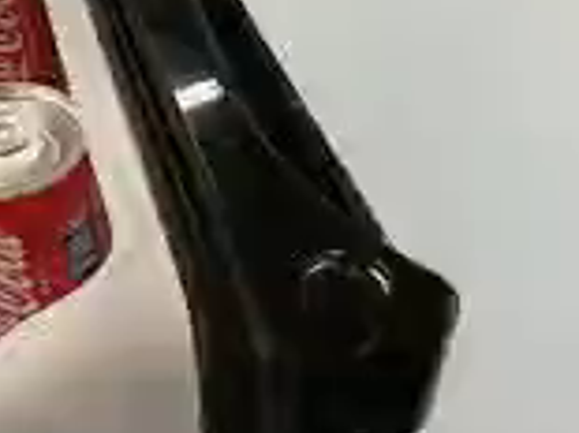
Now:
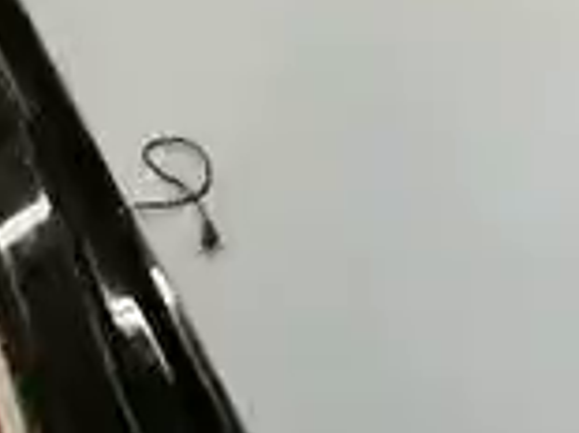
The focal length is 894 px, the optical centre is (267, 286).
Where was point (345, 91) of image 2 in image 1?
[399, 50]
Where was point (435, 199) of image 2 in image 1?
[472, 167]
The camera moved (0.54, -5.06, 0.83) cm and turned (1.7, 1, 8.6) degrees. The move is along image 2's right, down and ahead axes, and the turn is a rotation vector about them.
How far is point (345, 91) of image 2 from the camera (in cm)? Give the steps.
Match in image 1: (399, 50)
Lens distortion: small
Corrected for the turn = (399, 50) rotated by (-1.7, -1, -8.6) degrees = (348, 63)
Disparity in y = 63 - 91 = -28 px
Pixels from centre = 63 - 286 = -223 px
Depth = (focal length × move down - pixels from centre × move ahead) / disparity = (894 × (-5.06) - (-223) × 0.83) / (-28) = (-4523.64 - (-185.09)) / (-28) = -4338.55 / (-28) = 154.9 cm
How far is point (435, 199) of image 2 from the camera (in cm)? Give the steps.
Match in image 1: (472, 167)
Lens distortion: small
Corrected for the turn = (472, 167) rotated by (-1.7, -1, -8.6) degrees = (437, 166)
Disparity in y = 166 - 199 = -33 px
Pixels from centre = 166 - 286 = -120 px
Depth = (focal length × move down - pixels from centre × move ahead) / disparity = (894 × (-5.06) - (-120) × 0.83) / (-33) = (-4523.64 - (-99.6)) / (-33) = -4424.04 / (-33) = 134.1 cm
